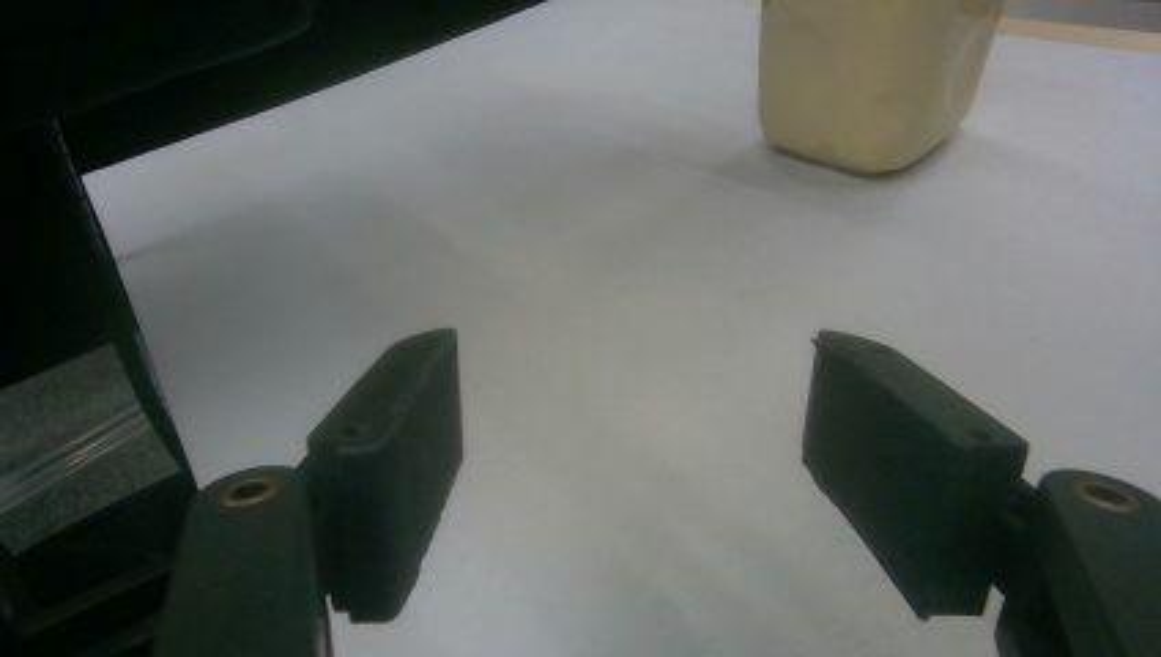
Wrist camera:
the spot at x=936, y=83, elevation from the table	0.044 meters.
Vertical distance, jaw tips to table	0.076 meters.
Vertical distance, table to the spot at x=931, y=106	0.034 meters.
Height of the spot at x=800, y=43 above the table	0.059 meters.
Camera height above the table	0.158 meters.
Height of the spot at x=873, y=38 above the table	0.066 meters.
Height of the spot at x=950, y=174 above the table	0.000 meters.
